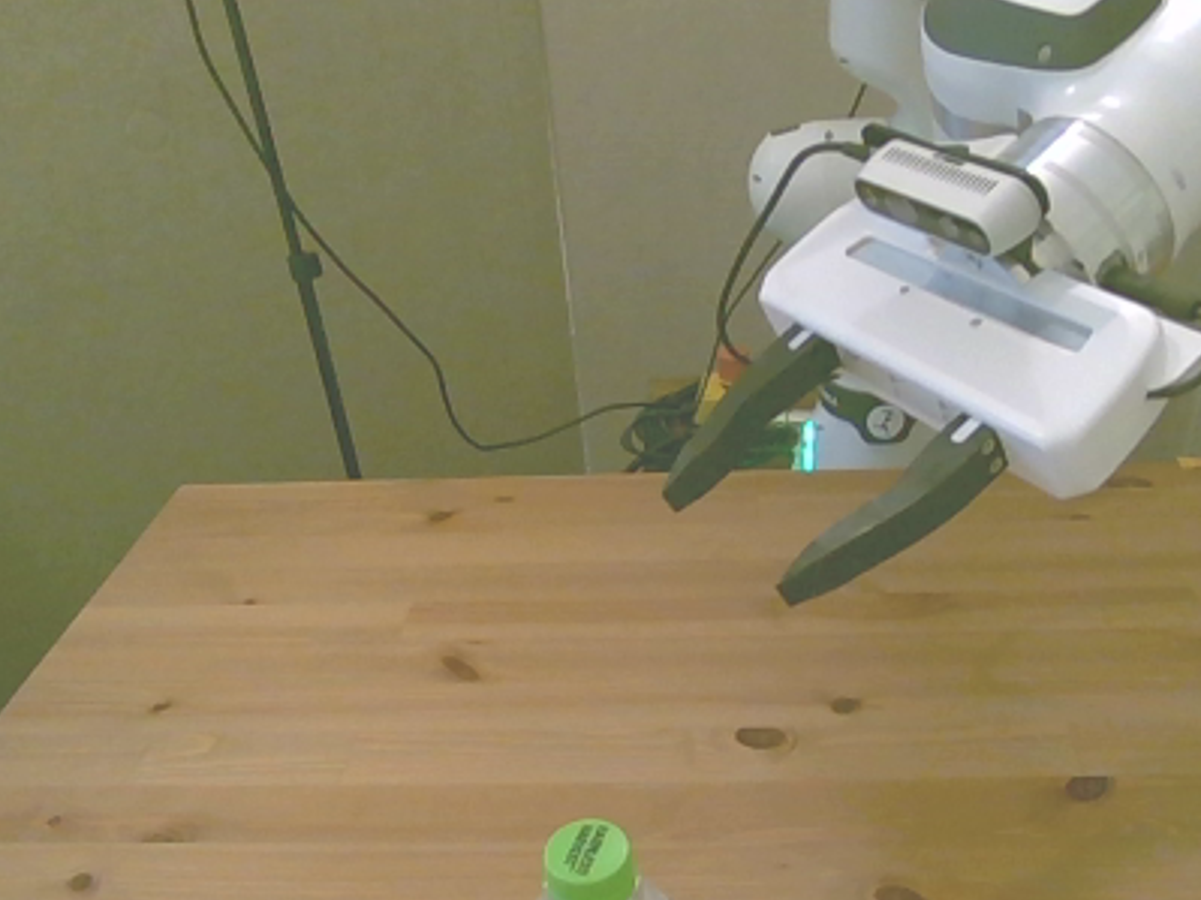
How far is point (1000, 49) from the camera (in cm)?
51.2
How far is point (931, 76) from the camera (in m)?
0.548
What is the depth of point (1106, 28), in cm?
49.4
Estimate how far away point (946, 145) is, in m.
0.577
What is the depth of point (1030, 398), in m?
0.439
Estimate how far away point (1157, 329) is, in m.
0.434
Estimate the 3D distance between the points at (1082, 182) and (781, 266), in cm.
14.4
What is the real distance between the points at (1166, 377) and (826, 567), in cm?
14.4
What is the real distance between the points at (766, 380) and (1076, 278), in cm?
13.7
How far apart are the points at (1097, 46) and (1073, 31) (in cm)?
1.2
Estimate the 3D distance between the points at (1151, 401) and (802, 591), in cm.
14.9
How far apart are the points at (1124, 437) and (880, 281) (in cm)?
13.8
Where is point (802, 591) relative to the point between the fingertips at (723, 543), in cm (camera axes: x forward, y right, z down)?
-3.3, 3.0, 1.9
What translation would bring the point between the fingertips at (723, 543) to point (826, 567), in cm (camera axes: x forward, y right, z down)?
-3.5, 3.9, 1.0
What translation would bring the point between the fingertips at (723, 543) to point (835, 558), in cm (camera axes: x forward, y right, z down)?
-3.6, 4.3, 0.6
